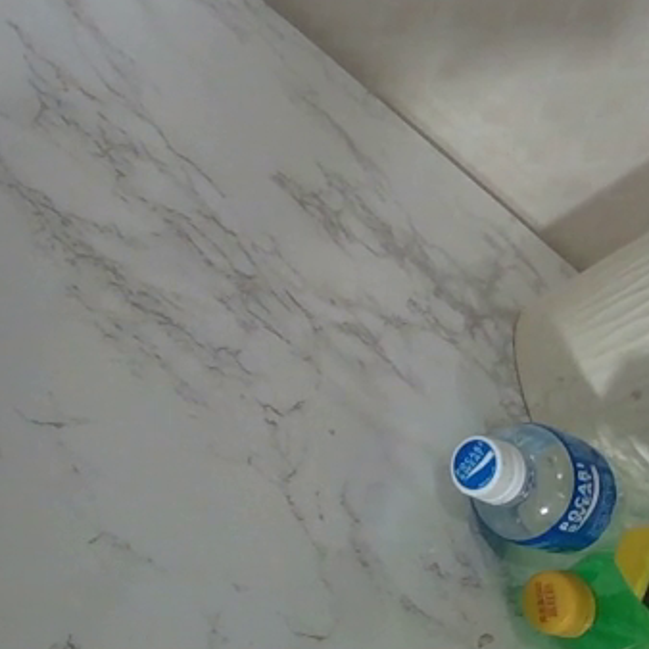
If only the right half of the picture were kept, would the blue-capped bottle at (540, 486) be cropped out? No
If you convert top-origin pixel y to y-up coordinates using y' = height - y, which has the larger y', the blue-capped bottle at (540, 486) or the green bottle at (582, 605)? The blue-capped bottle
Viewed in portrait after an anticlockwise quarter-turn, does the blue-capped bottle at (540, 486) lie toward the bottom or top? Top
